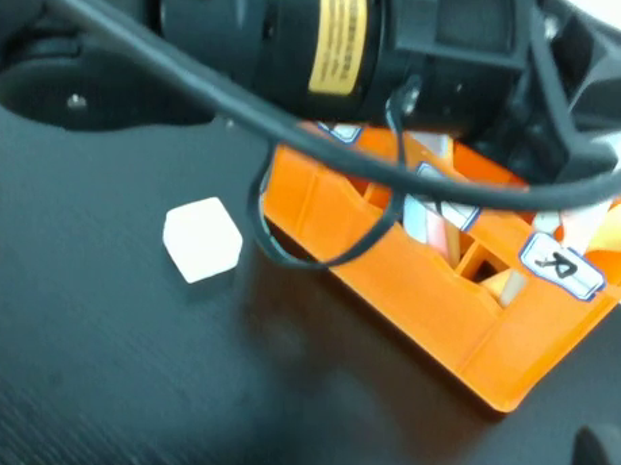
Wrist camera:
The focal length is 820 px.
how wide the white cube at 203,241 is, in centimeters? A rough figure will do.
4

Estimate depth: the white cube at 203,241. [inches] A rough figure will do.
18

